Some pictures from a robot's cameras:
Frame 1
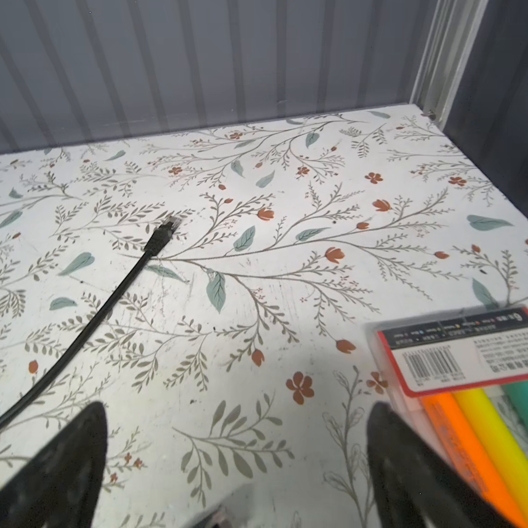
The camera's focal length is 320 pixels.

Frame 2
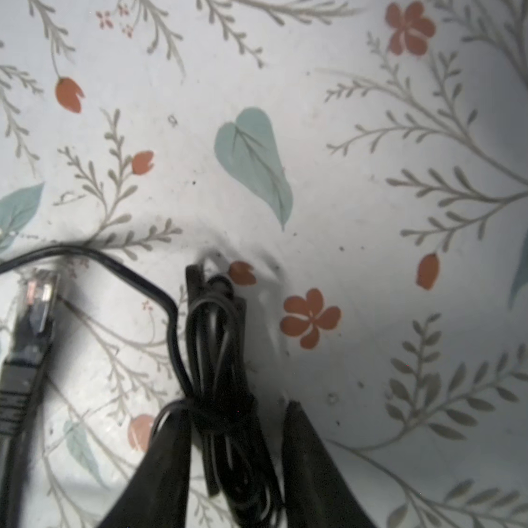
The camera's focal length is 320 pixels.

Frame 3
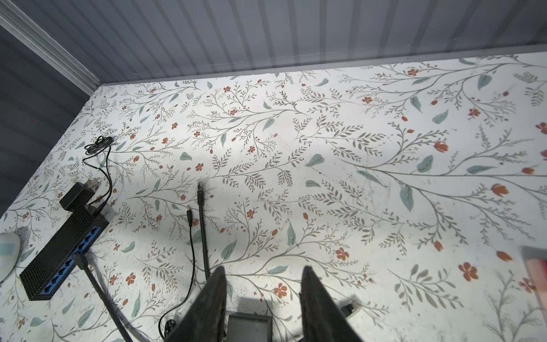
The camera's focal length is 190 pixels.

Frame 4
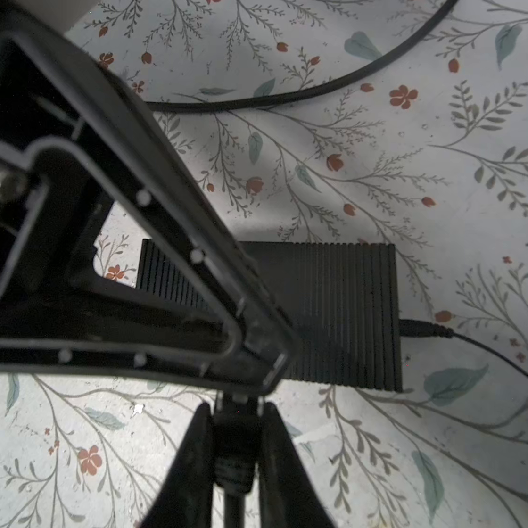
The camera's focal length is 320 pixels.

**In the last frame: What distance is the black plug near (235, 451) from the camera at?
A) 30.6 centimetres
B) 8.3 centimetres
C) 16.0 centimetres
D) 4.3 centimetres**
B)

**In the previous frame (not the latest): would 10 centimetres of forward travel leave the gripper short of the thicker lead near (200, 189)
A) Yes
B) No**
A)

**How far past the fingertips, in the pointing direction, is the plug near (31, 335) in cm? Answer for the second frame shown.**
1.2 centimetres.

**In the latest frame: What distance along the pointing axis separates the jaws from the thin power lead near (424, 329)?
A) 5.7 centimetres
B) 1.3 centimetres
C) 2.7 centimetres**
A)

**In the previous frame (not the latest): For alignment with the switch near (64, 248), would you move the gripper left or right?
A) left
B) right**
A)

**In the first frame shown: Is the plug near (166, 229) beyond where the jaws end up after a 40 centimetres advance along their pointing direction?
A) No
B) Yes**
A)

